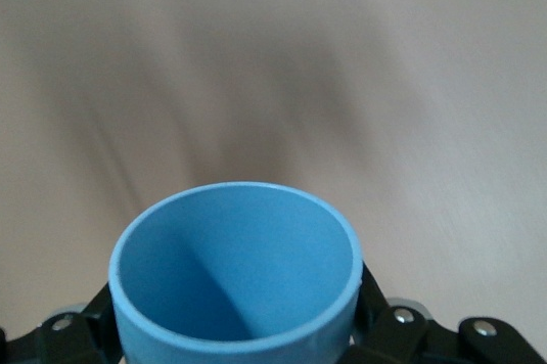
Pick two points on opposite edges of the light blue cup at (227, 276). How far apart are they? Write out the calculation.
Real span ≈ 7.2 cm
Edge pixels: (109, 276), (360, 276)
Span in the image = 360 - 109 = 251 px
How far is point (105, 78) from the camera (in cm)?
30.0
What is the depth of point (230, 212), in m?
0.154
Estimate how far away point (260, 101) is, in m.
0.271
